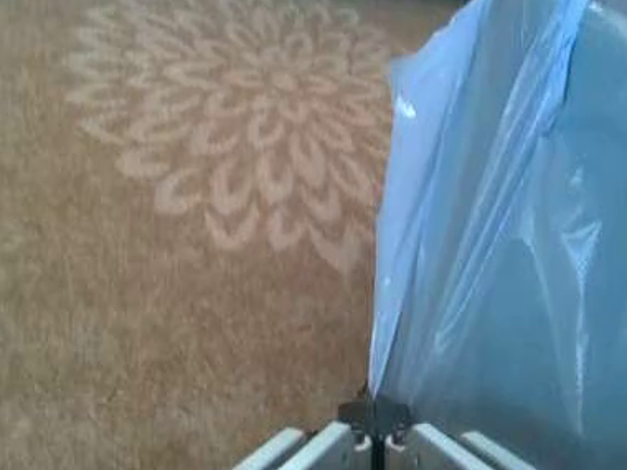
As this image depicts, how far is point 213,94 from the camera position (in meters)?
0.563

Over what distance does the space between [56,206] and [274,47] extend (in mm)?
315

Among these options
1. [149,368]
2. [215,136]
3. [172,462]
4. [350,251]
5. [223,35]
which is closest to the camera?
[172,462]

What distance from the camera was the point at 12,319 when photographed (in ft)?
1.187

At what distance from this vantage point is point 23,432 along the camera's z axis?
319mm

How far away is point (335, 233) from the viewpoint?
1.593 ft

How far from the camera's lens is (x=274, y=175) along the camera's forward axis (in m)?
0.510

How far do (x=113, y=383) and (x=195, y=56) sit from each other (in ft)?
1.080

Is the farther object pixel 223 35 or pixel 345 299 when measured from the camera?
pixel 223 35

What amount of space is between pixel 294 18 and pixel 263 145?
23.4cm

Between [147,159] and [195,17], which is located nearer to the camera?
[147,159]

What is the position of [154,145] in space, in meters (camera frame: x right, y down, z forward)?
(-0.143, -0.061, 0.494)

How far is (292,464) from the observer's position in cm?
14.3

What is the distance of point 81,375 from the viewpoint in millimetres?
349

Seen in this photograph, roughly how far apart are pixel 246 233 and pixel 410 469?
0.319m

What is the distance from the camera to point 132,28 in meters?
0.599

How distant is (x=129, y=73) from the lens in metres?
0.551

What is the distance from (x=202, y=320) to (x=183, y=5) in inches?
14.63

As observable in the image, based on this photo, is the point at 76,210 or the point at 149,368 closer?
the point at 149,368

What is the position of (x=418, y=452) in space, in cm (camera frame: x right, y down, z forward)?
(3.1, 4.7, 15.4)

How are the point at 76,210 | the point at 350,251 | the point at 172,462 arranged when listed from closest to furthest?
the point at 172,462 < the point at 76,210 < the point at 350,251

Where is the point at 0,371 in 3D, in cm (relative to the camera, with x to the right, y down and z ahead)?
(-19.1, 6.3, 33.9)

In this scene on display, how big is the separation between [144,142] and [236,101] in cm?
11.1
